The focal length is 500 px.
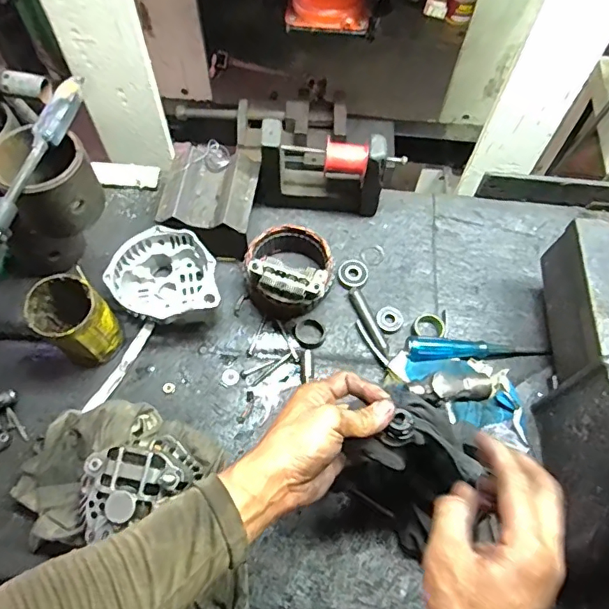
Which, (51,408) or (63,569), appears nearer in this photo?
(63,569)

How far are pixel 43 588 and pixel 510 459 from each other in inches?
12.53

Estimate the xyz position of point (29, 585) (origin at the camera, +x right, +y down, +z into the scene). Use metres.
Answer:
(-0.176, 0.180, 0.318)

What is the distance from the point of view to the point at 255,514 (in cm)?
37.2

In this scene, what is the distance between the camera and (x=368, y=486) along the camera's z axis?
0.565 meters

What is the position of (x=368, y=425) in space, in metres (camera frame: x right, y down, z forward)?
(0.053, 0.100, 0.411)

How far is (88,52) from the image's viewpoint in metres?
0.750

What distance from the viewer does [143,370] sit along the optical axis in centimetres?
63.6

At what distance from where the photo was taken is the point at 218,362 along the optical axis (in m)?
0.645

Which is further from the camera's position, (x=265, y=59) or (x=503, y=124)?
(x=265, y=59)

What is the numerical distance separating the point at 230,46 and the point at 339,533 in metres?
2.319

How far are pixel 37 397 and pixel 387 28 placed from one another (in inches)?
82.93

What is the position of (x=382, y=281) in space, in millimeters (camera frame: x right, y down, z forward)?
(110, -33, 709)

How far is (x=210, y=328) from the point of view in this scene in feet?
2.183

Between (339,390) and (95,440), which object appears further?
(95,440)

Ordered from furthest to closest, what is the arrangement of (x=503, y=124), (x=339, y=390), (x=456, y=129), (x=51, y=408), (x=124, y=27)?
1. (x=456, y=129)
2. (x=503, y=124)
3. (x=124, y=27)
4. (x=51, y=408)
5. (x=339, y=390)

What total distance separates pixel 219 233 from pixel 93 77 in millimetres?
362

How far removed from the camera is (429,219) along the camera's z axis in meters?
0.756

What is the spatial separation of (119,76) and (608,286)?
0.739m

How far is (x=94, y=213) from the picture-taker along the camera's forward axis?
0.546 metres

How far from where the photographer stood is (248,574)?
536mm

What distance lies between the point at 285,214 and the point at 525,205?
374 mm

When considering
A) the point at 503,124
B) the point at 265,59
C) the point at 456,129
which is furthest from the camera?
the point at 265,59
